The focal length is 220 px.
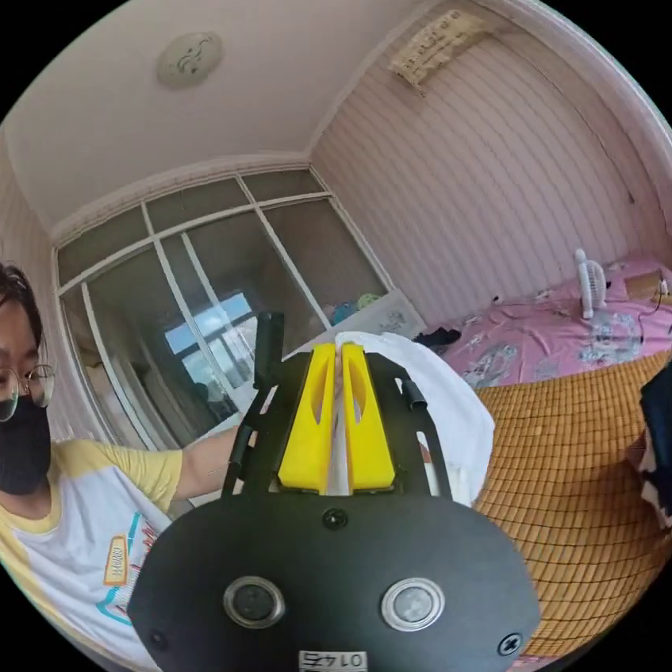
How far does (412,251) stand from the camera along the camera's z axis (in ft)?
6.80

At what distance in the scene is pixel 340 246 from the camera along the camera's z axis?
2.38m

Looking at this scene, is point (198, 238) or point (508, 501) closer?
point (508, 501)

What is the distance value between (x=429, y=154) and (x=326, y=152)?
1287 mm

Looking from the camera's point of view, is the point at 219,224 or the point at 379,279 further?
the point at 379,279

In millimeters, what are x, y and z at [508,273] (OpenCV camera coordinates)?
(1365, -510, 1419)

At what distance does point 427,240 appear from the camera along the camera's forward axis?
1.87 meters

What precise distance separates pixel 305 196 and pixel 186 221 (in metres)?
1.28

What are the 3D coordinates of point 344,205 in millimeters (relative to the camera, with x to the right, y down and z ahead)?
(101, -1527, 2354)

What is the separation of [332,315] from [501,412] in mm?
1732

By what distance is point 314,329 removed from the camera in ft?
6.94

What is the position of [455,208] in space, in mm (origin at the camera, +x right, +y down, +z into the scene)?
(965, -1046, 1496)

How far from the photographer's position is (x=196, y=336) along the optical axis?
1.62 metres

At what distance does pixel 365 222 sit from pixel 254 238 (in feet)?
3.95

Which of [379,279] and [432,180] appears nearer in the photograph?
[432,180]

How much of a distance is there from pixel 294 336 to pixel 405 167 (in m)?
1.84

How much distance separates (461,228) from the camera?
1550mm

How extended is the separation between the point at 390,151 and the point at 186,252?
204.5 centimetres

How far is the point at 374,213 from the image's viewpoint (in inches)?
84.14

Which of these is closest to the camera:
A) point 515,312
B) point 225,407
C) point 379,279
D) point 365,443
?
point 365,443

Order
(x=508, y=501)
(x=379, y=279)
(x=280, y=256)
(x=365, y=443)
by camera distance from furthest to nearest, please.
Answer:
1. (x=379, y=279)
2. (x=280, y=256)
3. (x=508, y=501)
4. (x=365, y=443)

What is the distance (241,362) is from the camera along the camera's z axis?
1.77 metres

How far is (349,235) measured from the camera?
245.1cm
